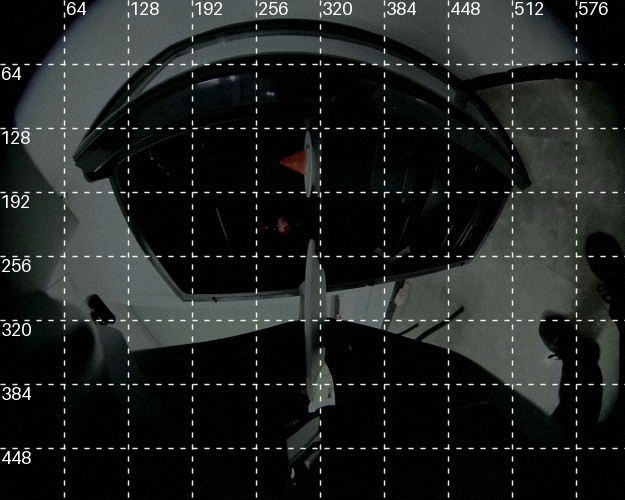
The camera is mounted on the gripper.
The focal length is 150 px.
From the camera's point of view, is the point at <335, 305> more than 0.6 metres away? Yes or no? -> yes
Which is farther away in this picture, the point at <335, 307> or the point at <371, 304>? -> the point at <335, 307>
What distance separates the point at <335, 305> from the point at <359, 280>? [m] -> approximately 0.923 metres
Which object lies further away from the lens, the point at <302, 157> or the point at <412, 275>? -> the point at <412, 275>
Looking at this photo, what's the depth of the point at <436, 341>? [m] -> approximately 0.651 metres
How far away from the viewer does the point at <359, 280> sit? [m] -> approximately 0.361 metres
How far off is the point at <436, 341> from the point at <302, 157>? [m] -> approximately 1.086 metres
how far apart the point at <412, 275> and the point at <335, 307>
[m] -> approximately 0.921 metres
